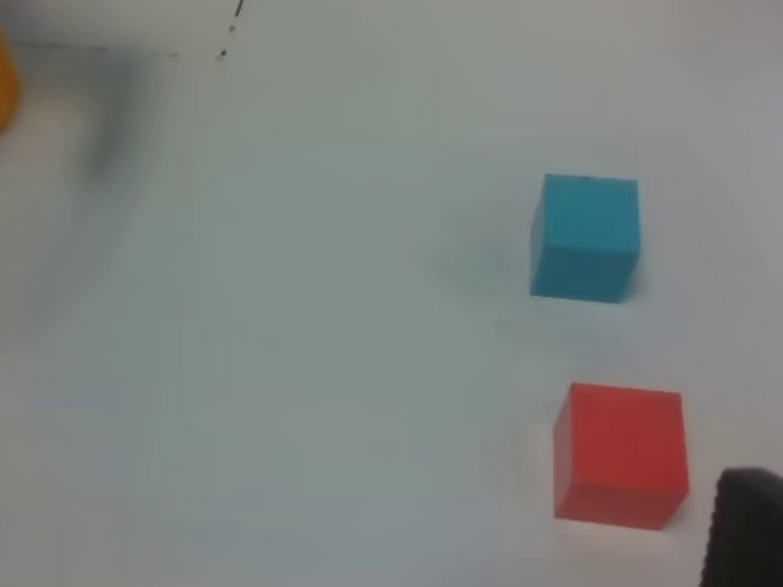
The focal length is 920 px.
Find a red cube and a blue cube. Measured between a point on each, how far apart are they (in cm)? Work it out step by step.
Red cube: at (620, 454), depth ~ 33.7 cm
Blue cube: at (587, 239), depth ~ 39.6 cm
Offset across the image ~ 8.2 cm
Depth offset = 39.6 - 33.7 = 5.9 cm
Straight-line distance = sqrt(offset across the image**2 + depth offset**2) = sqrt(8.2**2 + 5.9**2) = 10.1 cm
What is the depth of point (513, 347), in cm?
40.6
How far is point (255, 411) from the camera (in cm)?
39.0
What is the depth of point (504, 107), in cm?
49.4
